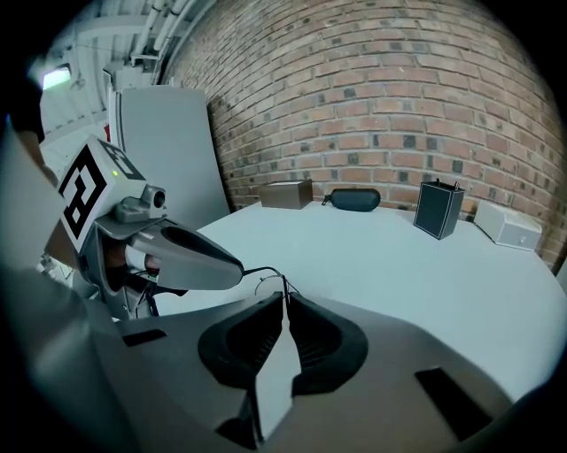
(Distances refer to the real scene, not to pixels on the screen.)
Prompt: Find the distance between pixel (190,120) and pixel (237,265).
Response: Looks like 887 mm.

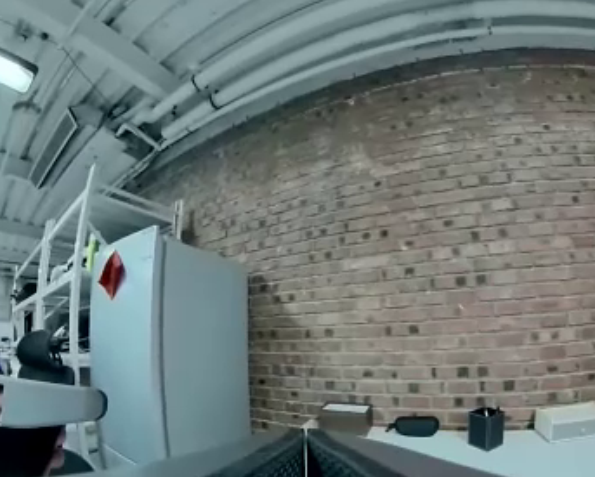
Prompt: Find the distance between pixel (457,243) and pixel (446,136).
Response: Looks like 521 mm.

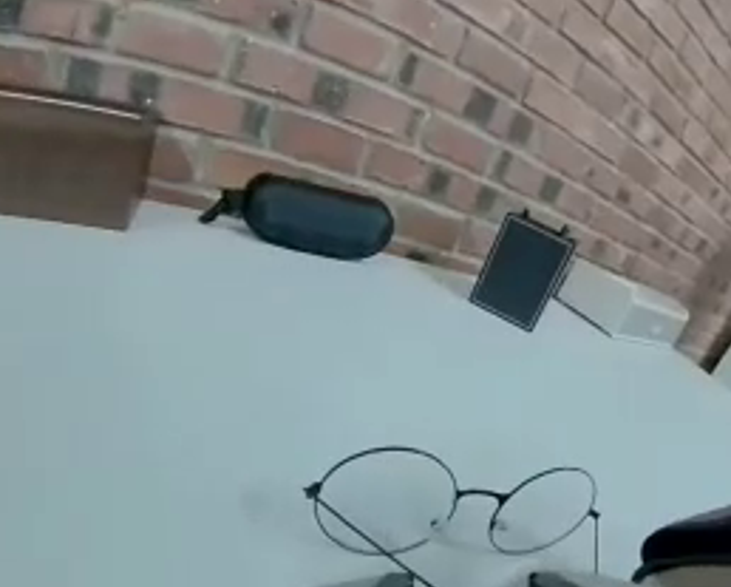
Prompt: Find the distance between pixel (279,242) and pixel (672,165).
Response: Looks like 753 mm.

